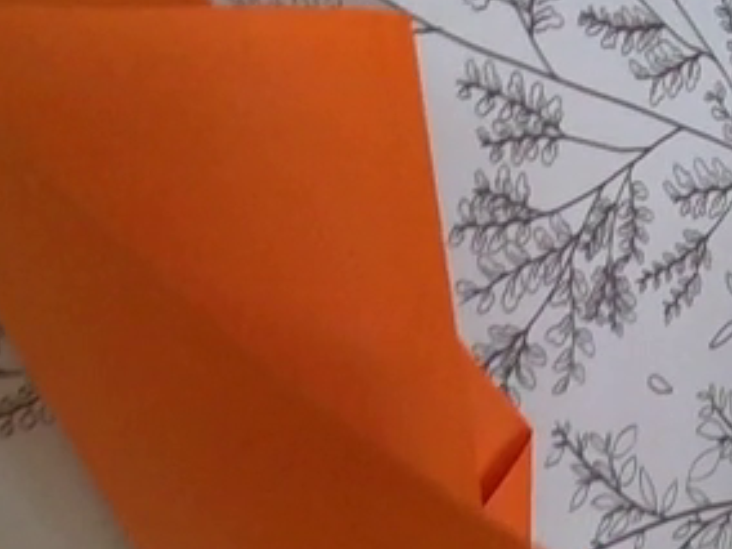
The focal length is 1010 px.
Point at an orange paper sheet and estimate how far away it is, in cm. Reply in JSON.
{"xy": [181, 192], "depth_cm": 10.9}
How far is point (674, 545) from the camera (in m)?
0.17
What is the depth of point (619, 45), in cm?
15.6
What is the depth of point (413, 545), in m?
0.11
